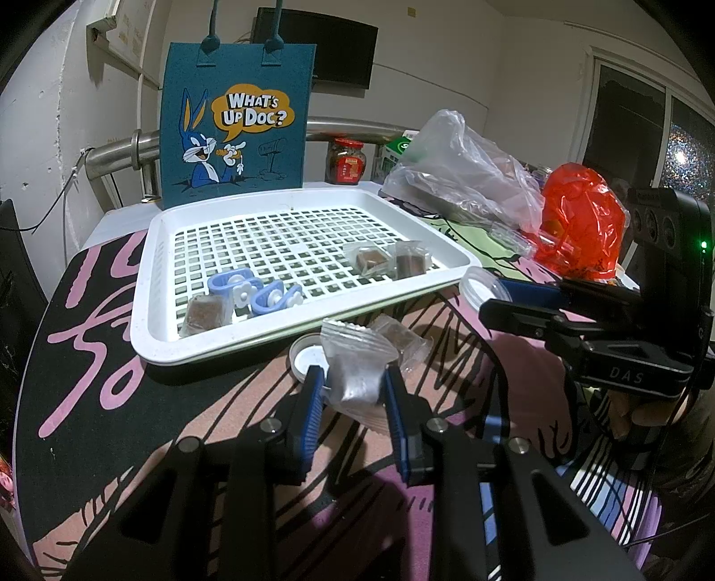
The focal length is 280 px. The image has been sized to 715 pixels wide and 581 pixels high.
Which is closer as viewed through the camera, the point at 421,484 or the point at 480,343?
the point at 421,484

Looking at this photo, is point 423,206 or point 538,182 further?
point 538,182

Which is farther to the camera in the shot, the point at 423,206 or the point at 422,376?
the point at 423,206

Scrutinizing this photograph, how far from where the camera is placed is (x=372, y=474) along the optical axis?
128 mm

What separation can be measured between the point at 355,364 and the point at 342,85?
1.832 meters

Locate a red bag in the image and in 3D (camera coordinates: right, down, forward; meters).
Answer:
(578, 223), at (0.386, -0.135, 0.340)

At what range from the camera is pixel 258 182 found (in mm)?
432

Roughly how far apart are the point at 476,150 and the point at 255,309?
46.9 cm

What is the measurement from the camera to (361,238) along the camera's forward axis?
0.323m

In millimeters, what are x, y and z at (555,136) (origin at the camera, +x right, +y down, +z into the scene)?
(1651, -1362, 1483)

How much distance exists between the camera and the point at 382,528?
103mm

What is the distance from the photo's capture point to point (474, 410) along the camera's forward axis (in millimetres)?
168

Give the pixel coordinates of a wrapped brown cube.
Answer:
[395,334]

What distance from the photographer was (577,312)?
0.154m

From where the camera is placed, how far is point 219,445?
7.0 centimetres

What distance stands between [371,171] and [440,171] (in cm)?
25.5

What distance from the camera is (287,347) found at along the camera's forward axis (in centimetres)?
19.1

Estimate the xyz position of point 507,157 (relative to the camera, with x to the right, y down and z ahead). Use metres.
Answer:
(0.304, -0.287, 0.426)

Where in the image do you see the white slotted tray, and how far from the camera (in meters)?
(152, 287), 0.171 meters

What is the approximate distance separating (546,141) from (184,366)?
2627 millimetres
